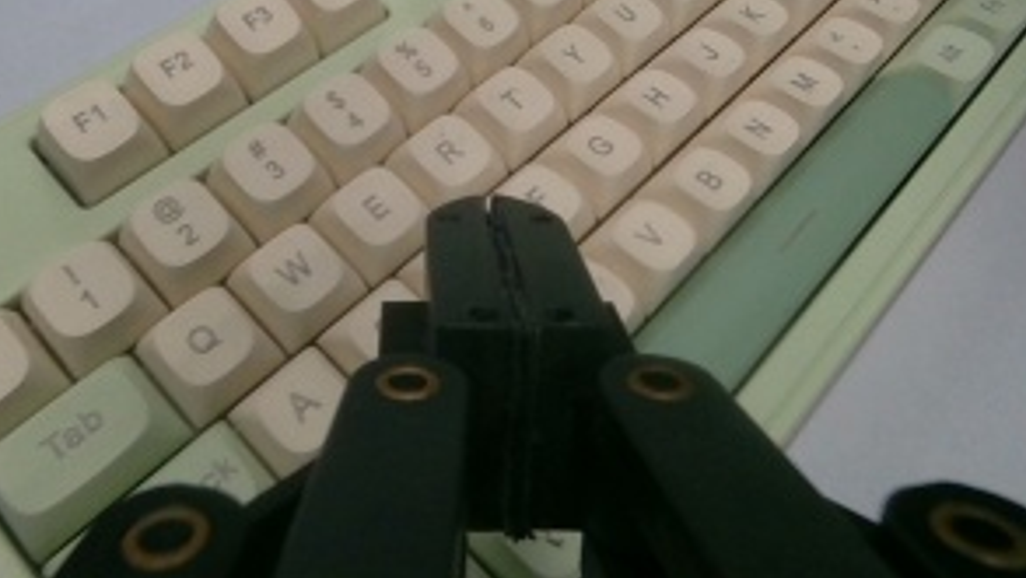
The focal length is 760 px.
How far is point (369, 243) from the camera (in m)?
0.134
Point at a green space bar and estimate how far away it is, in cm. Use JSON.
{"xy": [730, 313], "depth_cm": 13.3}
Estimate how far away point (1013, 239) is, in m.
0.177
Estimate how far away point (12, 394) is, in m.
0.114
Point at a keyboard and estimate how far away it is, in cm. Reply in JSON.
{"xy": [712, 19], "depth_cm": 17.3}
